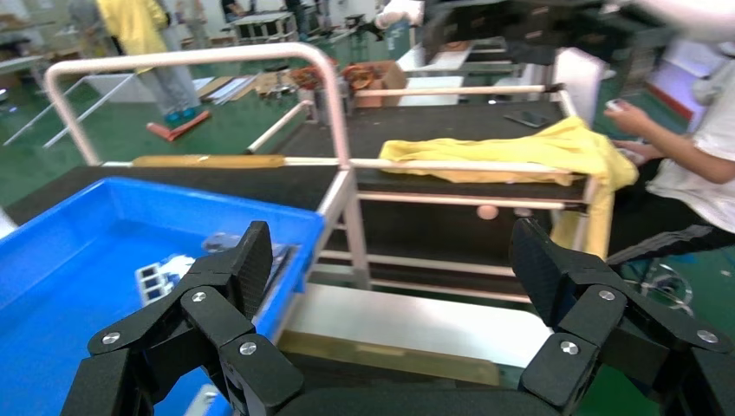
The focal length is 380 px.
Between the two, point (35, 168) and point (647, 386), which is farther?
point (35, 168)

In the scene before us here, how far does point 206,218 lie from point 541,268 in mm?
513

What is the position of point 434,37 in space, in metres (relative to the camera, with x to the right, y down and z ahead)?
(0.041, -0.109, 0.235)

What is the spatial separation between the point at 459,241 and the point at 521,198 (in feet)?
1.546

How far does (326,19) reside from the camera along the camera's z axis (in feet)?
20.962

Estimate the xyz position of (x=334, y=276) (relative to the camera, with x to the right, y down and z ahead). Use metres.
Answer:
(-0.089, 0.171, 1.007)

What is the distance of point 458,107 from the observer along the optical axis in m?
1.636

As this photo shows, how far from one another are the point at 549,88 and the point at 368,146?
79.7 cm

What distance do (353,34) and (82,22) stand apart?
3.831 m

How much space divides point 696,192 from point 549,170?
0.599 m

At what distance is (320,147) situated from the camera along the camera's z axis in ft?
4.798

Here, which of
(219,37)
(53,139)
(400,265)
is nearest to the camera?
(400,265)

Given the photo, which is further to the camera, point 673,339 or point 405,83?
point 405,83

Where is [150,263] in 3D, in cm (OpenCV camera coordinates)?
(-29.7, 7.0, 51.0)

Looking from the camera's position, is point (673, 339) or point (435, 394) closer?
point (435, 394)

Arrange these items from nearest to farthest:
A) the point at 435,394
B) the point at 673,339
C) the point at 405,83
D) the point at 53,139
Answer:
the point at 435,394, the point at 673,339, the point at 405,83, the point at 53,139

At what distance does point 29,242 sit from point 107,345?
1.689 feet

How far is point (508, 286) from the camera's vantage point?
1.326m

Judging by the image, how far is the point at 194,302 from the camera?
0.343 ft

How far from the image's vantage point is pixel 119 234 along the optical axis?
553 mm

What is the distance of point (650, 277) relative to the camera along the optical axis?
1694 millimetres

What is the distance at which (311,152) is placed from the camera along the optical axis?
1.433 m

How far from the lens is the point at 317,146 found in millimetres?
1477
